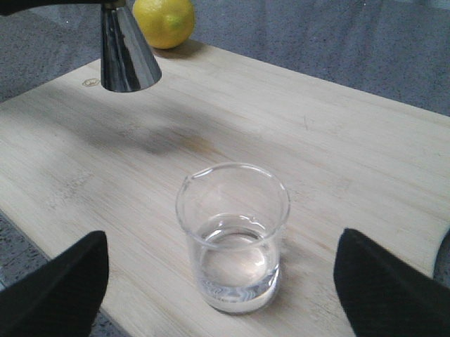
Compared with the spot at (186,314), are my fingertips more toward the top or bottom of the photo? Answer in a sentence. The fingertips are nearer the top of the photo than the spot at (186,314).
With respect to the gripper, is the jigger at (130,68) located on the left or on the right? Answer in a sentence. Relative to the gripper, the jigger at (130,68) is on the left.
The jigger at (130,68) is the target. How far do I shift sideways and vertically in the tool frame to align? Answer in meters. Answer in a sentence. To center the jigger at (130,68) on the tool axis, the gripper moves 0.061 m to the left and 0.049 m up.
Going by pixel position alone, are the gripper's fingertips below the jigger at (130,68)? Yes.
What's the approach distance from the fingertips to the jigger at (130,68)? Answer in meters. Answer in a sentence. The approach-axis offset between the TCP and the jigger at (130,68) is 0.130 m.
